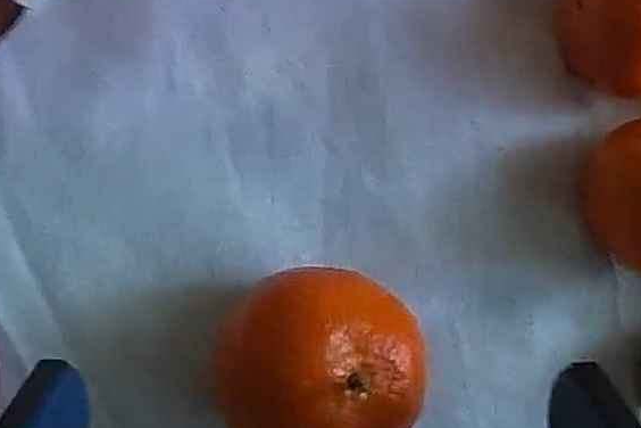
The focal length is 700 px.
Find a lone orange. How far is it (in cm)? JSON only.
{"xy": [318, 370], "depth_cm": 11.4}
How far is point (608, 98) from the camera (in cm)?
15.8
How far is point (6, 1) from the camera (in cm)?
14.7
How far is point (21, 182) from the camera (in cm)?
14.0
